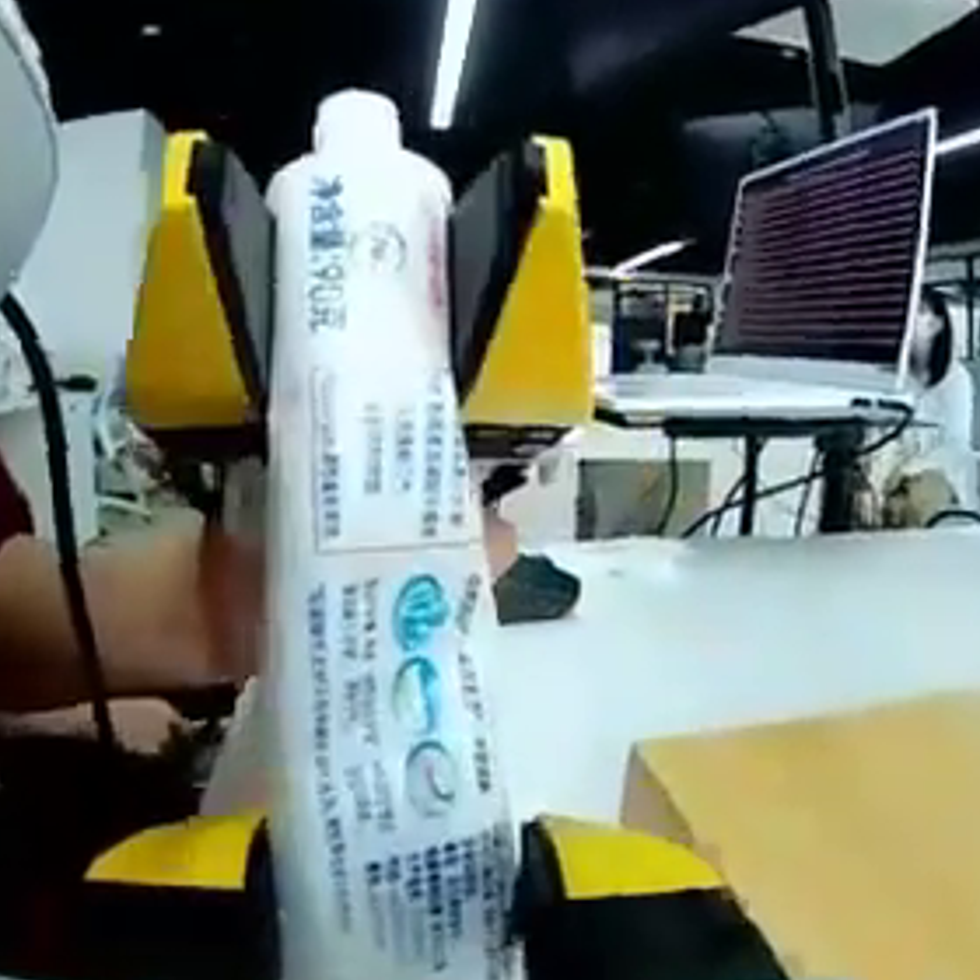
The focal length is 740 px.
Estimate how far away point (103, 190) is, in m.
3.71
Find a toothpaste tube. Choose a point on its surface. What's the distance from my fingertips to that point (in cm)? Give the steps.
Where the fingertips would meet: at (447, 811), depth ≈ 12.8 cm
Toothpaste tube: at (393, 817), depth ≈ 9.6 cm
Ahead = object depth − fingertip depth = 9.6 − 12.8 = -3.2 cm
Right of the fingertips ≈ -1.0 cm
Down from the fingertips ≈ -1.3 cm
Distance = √(ahead² + right² + down²) = √((-3.2)² + (-1.0)² + (-1.3)²) = 3.6 cm
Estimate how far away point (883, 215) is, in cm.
48.9
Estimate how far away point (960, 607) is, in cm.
35.8
